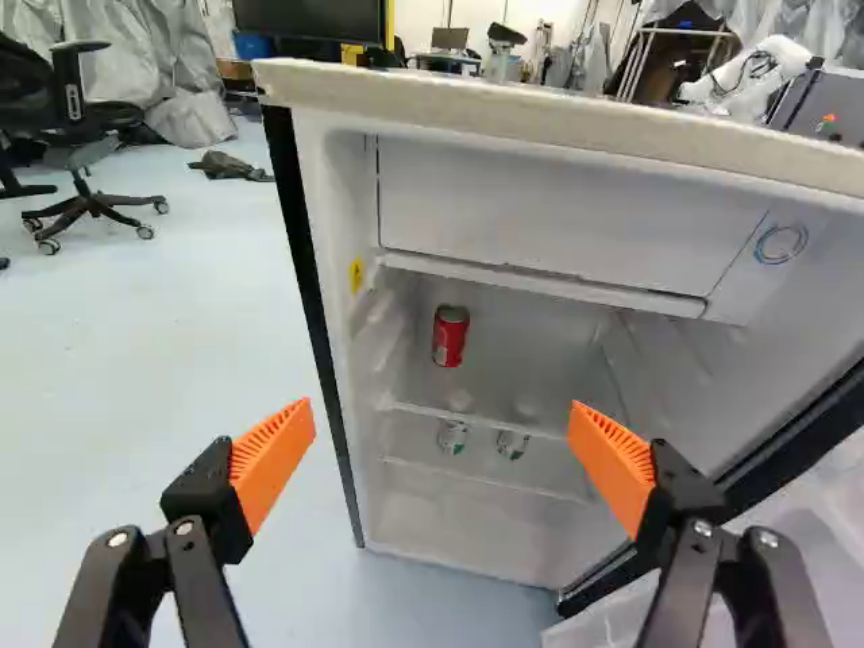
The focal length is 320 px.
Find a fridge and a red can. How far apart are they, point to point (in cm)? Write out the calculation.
Fridge: pixel (652, 266), depth ≈ 30.5 cm
Red can: pixel (451, 317), depth ≈ 51.5 cm
Difference across the image ≈ 19.0 cm
Depth difference = 51.5 − 30.5 = 21.0 cm
Distance = √(difference across the image² + depth difference²) = √(19.0² + 21.0²) = 28.3 cm
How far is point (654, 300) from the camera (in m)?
0.327
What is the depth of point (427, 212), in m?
0.300
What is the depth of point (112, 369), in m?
0.966
